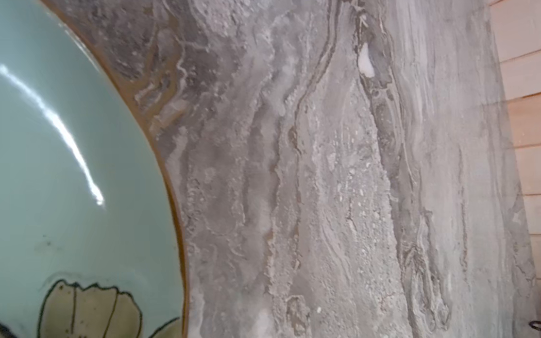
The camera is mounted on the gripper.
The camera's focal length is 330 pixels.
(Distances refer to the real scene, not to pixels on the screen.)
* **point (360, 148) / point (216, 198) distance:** 11.6 cm.
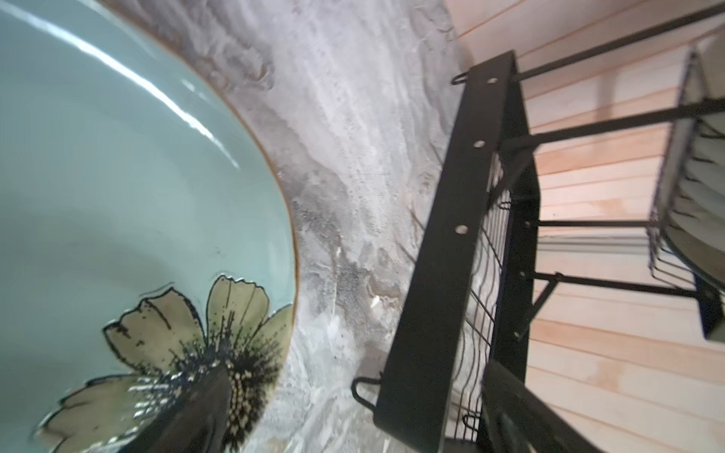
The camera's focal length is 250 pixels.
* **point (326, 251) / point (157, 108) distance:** 11.8 cm.
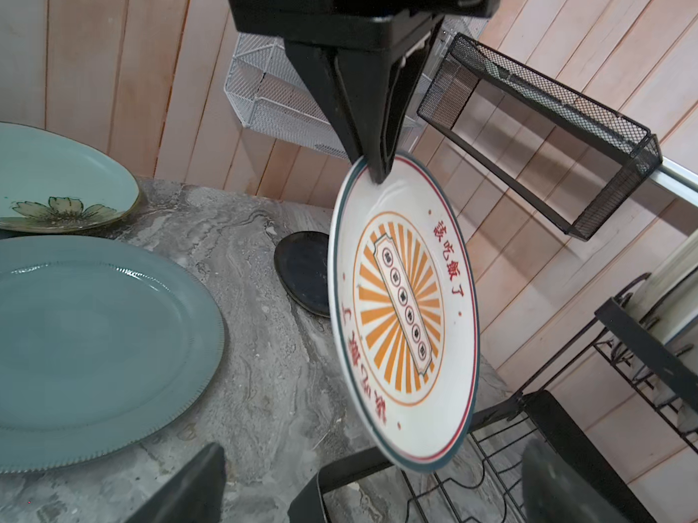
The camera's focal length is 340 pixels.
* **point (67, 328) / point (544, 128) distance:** 70.6 cm.
